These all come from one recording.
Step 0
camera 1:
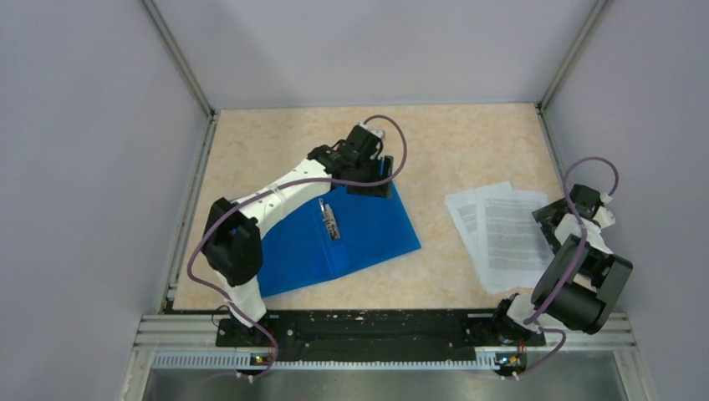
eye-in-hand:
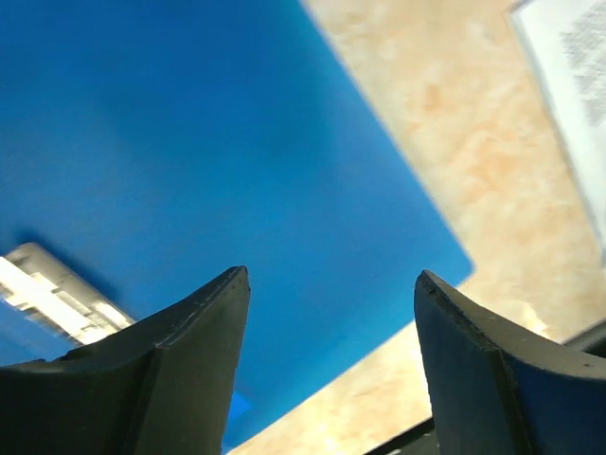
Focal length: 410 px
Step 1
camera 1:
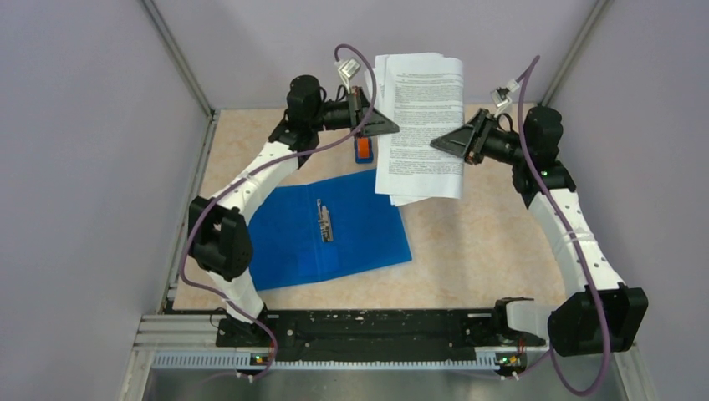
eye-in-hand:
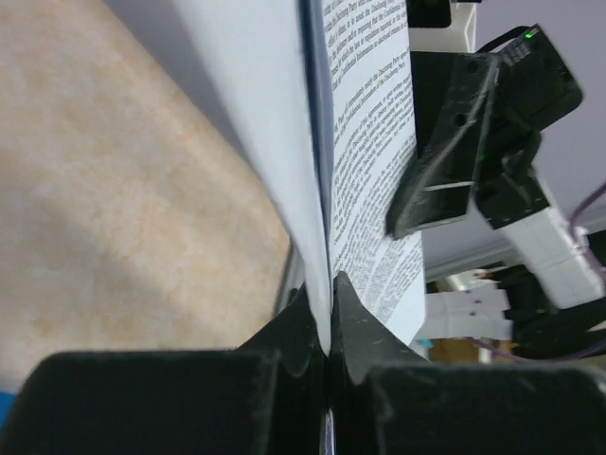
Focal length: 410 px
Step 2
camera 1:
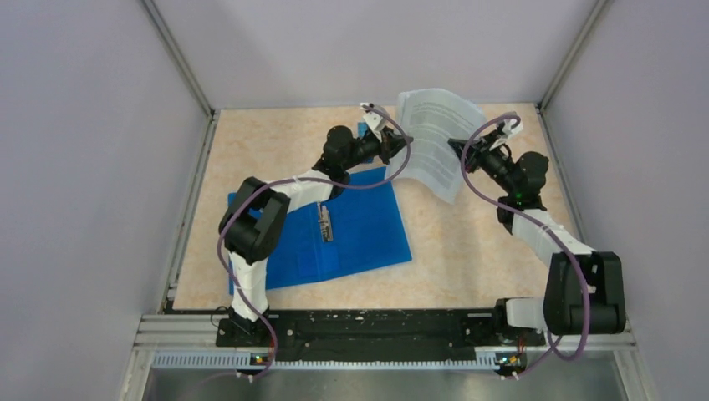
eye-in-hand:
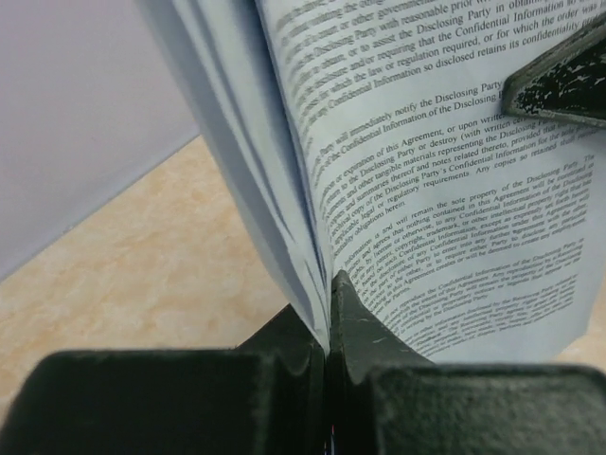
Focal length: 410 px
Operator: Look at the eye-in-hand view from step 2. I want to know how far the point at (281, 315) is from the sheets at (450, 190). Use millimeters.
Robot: 101 mm
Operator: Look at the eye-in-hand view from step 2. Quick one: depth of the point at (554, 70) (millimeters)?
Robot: 143 mm
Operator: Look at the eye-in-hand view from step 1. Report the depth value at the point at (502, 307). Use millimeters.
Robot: 523 mm
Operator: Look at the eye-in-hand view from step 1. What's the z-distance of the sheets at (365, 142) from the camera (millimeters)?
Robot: 160 mm
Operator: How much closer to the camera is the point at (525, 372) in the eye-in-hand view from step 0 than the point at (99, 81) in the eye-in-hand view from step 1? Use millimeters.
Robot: 484 mm
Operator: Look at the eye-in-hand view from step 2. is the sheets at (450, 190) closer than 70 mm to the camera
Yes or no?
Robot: No
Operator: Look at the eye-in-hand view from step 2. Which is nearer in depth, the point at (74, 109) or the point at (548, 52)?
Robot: The point at (548, 52)
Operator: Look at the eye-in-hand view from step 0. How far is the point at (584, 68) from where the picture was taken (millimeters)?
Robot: 296 mm
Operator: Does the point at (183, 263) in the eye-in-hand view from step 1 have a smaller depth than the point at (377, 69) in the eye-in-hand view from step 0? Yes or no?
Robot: No
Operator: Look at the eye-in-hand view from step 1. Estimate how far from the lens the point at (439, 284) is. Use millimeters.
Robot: 918 mm
